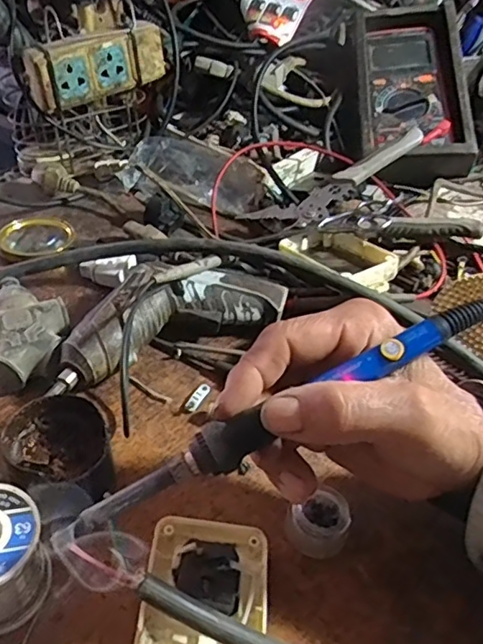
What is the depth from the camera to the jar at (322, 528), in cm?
31.2
